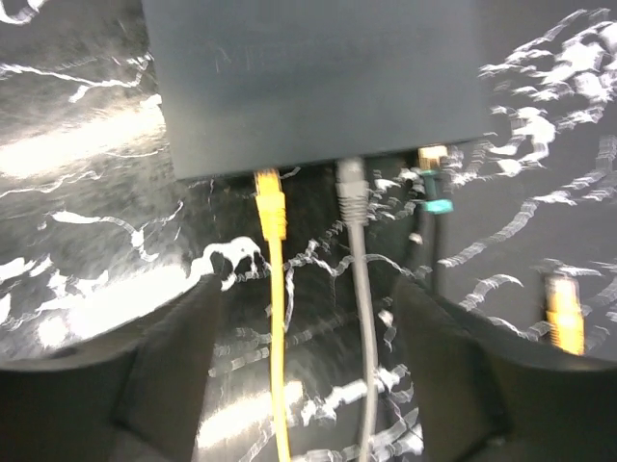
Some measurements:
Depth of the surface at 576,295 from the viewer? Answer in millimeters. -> 240
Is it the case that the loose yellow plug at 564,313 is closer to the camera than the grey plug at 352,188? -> no
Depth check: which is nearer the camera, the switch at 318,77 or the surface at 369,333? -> switch at 318,77
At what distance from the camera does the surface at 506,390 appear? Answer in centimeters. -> 6.6
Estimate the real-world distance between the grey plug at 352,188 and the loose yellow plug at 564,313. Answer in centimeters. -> 15.9
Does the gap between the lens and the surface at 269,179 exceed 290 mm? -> no
